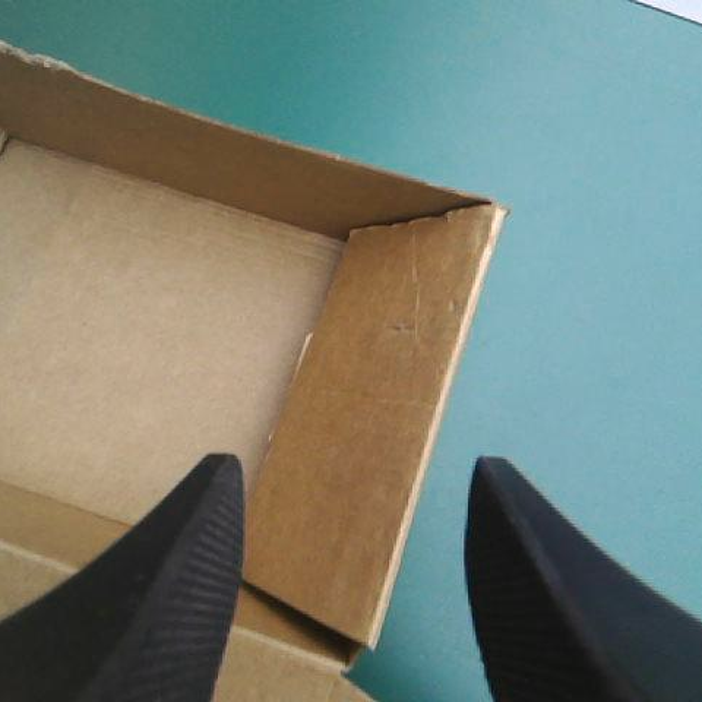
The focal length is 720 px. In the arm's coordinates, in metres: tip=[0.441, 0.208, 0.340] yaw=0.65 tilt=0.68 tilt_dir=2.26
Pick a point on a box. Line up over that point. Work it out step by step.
Box: at (133, 285)
Where the gripper would land: (360, 535)
Offset right in the image: about -0.125 m
Offset up in the image: about 0.129 m
Image right, in the arm's axes = (cos(yaw), sin(yaw)) = (cos(0.65), sin(0.65)) = (0.796, 0.605)
Image up, in the arm's axes = (-sin(yaw), cos(yaw)) = (-0.605, 0.796)
Move = offset right * image right + offset up * image up = -0.125 * (0.796, 0.605) + 0.129 * (-0.605, 0.796) = (-0.178, 0.027) m
Target = tip + move = (0.441, 0.208) + (-0.178, 0.027) = (0.263, 0.235) m
Distance to move = sqrt((-0.178)^2 + 0.027^2) = 0.180 m
Lined up before the move (within 0.02 m)? 0.180 >= 0.02, so no
